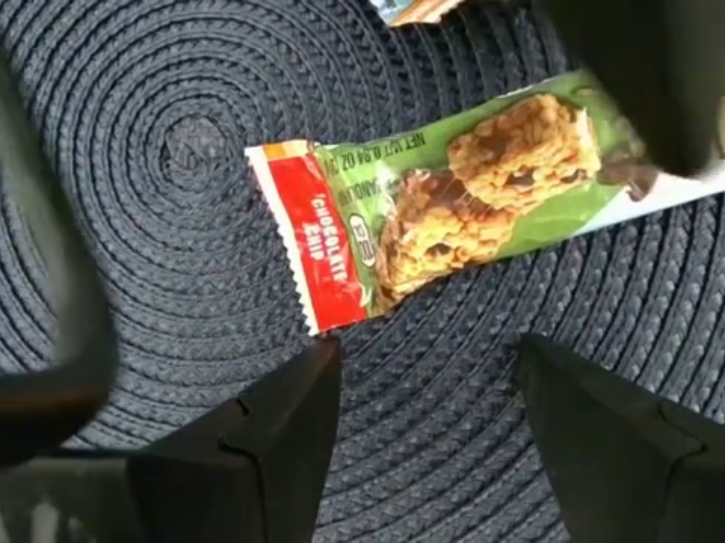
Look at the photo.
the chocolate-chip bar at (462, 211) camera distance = 98 millimetres.
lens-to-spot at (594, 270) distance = 102 millimetres.
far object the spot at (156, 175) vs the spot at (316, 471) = The spot at (156, 175).
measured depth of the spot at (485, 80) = 105 millimetres.
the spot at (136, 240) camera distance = 121 millimetres.
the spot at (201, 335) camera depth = 117 millimetres.
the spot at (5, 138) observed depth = 129 millimetres.
